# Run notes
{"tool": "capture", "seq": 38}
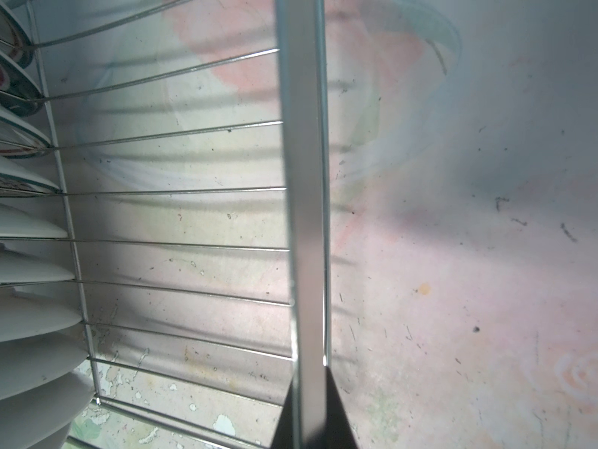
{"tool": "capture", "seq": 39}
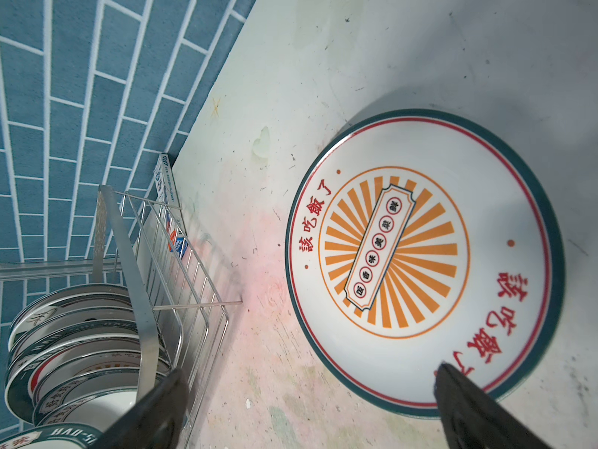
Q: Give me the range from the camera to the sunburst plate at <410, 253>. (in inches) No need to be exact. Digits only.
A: 6
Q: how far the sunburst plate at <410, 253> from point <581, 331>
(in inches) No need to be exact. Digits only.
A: 3
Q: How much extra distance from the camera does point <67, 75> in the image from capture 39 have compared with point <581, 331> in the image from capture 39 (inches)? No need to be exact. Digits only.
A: 10
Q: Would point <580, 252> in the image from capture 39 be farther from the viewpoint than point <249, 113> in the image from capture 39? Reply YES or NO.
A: NO
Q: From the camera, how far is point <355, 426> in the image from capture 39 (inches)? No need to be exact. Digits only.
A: 8
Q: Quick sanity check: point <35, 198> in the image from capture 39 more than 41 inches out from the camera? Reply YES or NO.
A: NO
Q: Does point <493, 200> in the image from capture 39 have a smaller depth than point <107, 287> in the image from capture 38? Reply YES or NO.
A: YES
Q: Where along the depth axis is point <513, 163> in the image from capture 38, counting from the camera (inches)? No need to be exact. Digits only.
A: 5
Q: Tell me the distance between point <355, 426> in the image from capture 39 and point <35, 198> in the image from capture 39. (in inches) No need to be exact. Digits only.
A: 26
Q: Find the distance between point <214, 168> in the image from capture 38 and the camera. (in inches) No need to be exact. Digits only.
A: 7
